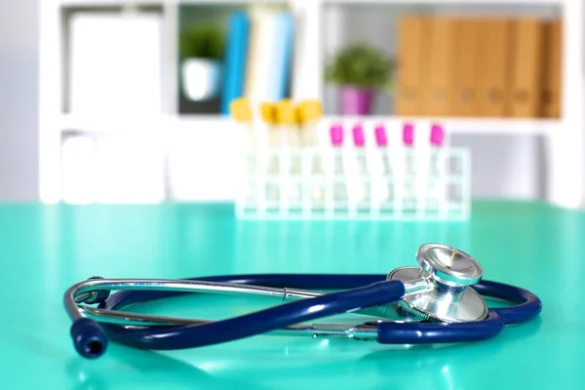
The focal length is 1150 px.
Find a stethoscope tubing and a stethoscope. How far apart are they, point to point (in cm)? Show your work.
Stethoscope tubing: at (316, 309), depth ≈ 72.1 cm
Stethoscope: at (372, 294), depth ≈ 74.1 cm
Offset in the image plane ≈ 3.7 cm
Depth offset = 74.1 - 72.1 = 2.0 cm
Distance = sqrt(offset in the image plane^2 + depth offset^2) = sqrt(3.7^2 + 2.0^2) = 4.2 cm
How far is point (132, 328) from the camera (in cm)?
75.4
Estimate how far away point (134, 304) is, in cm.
86.1
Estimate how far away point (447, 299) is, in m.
0.781
